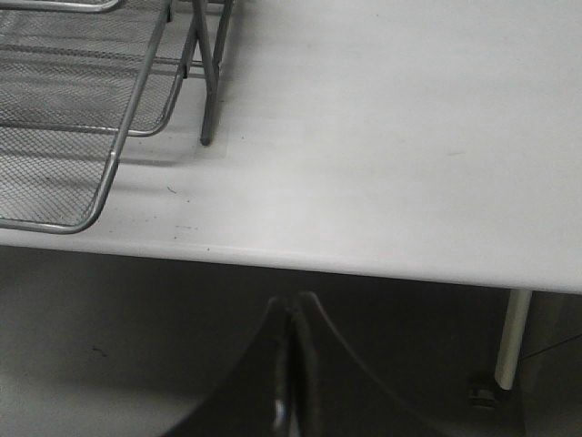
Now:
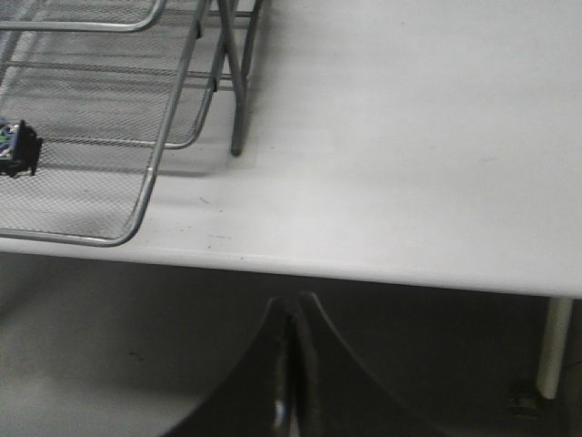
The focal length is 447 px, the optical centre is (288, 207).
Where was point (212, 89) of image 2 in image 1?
[182, 76]
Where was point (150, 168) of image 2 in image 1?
[112, 153]
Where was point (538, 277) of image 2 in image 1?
[502, 270]
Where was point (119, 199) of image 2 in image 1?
[80, 186]
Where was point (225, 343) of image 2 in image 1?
[192, 338]
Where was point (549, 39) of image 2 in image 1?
[517, 39]
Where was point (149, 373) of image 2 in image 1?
[113, 369]
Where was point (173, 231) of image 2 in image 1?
[138, 221]
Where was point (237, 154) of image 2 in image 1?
[207, 143]
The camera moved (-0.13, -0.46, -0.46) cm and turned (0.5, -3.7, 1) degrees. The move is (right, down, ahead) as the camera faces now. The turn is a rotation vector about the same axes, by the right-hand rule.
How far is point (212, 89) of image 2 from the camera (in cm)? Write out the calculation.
Match in image 1: (182, 76)
Lens distortion: small
With the camera's turn undone = (182, 76) rotated by (-0.5, 3.7, -1) degrees = (210, 84)
Shift in y = 84 - 89 = -5 px, too small to triangulate
Depth by eye ≈ 39.9 cm
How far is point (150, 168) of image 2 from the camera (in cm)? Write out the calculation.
Match in image 1: (112, 153)
Lens distortion: small
With the camera's turn undone = (112, 153) rotated by (-0.5, 3.7, -1) degrees = (144, 161)
Shift in y = 161 - 168 = -7 px, too small to triangulate
Depth by eye ≈ 30.1 cm
